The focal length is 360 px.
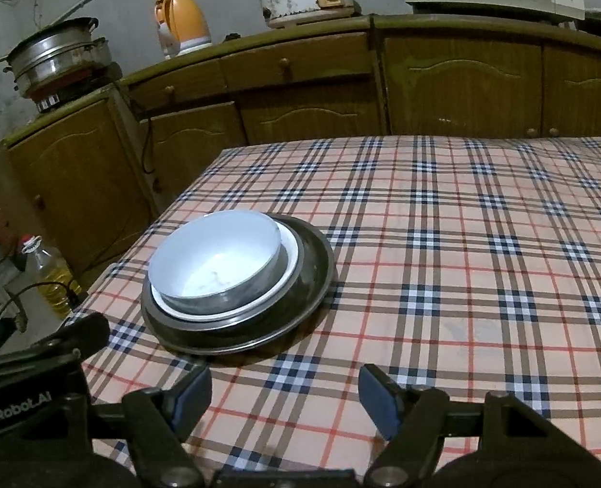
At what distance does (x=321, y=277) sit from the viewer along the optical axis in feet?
1.149

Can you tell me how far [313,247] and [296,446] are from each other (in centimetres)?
21.8

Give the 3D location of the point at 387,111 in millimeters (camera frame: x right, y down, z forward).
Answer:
(205, -316, 791)

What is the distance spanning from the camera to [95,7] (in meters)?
1.238

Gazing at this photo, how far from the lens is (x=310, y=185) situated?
0.559m

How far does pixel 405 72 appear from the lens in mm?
718

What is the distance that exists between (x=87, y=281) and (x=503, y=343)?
1.332 metres

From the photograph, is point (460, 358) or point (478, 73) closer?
point (460, 358)

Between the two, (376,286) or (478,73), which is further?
(478,73)

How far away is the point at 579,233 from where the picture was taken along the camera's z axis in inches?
14.32

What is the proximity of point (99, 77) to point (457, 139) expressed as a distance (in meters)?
1.341

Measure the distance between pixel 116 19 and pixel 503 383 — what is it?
1.853 m

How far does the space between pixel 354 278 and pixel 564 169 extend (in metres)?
0.459

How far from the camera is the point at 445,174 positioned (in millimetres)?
523

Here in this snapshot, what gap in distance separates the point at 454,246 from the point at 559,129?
570 millimetres

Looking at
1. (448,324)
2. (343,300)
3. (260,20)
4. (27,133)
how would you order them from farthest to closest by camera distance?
(260,20) > (27,133) > (343,300) > (448,324)

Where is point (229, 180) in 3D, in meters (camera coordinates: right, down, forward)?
(-0.125, -0.115, 0.629)

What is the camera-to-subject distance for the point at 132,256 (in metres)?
0.469

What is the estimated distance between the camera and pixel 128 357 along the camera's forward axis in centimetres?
32.7

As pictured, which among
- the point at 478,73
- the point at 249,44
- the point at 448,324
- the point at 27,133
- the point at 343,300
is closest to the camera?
the point at 448,324

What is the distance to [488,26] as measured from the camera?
1.899 ft

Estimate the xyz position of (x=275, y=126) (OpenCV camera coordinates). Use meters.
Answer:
(-0.062, -0.309, 0.907)
